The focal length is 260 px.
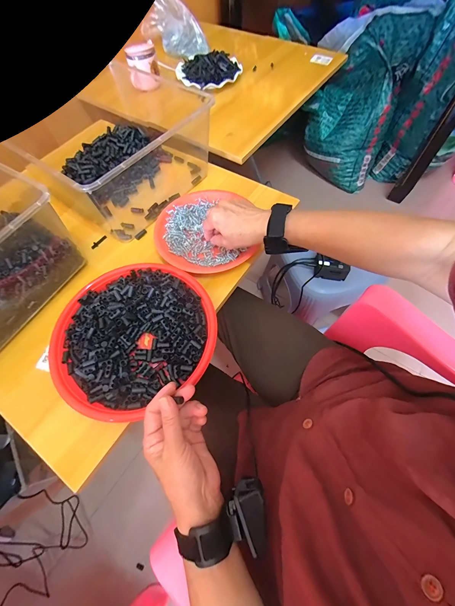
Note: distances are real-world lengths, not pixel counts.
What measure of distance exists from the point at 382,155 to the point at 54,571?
1.900 meters

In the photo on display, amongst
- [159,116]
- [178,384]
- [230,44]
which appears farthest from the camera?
[230,44]

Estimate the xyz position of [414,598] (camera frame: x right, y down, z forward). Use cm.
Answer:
(12.7, 20.1, 17.7)

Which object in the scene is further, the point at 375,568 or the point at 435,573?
the point at 375,568

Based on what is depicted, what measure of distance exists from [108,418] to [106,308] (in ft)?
0.517

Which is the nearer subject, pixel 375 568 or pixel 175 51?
pixel 375 568

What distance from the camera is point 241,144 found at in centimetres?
139.6

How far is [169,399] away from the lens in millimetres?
289

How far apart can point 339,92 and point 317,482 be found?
1.407 metres

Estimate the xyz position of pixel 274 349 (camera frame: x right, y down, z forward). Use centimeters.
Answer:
(9.3, 9.3, 52.2)

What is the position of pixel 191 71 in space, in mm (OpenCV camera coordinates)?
(-101, -658, 741)

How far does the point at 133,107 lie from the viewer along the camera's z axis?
2.464ft

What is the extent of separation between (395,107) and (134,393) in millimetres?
1440

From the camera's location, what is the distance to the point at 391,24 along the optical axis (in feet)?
2.944

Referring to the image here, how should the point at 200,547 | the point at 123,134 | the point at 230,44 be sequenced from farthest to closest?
1. the point at 230,44
2. the point at 123,134
3. the point at 200,547

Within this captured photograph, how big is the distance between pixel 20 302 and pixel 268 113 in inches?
52.21

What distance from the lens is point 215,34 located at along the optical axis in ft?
3.254

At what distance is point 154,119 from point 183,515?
0.941 metres

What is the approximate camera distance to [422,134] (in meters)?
1.062

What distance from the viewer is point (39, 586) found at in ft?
2.097

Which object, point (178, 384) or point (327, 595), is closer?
point (327, 595)

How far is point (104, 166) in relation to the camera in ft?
1.861

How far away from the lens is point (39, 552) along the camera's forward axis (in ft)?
2.131
